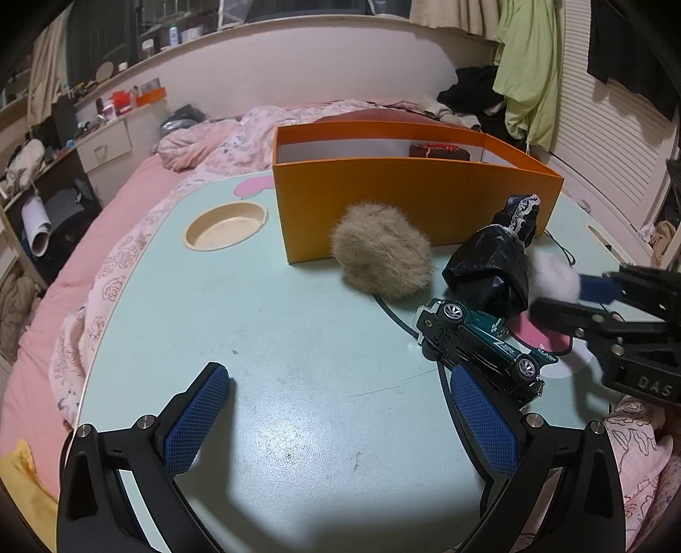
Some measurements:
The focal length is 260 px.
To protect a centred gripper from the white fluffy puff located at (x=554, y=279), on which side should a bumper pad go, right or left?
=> Right
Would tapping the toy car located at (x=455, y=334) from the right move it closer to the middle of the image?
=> Yes
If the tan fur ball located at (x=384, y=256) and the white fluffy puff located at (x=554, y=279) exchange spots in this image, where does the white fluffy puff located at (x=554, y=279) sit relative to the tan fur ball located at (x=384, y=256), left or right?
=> Left
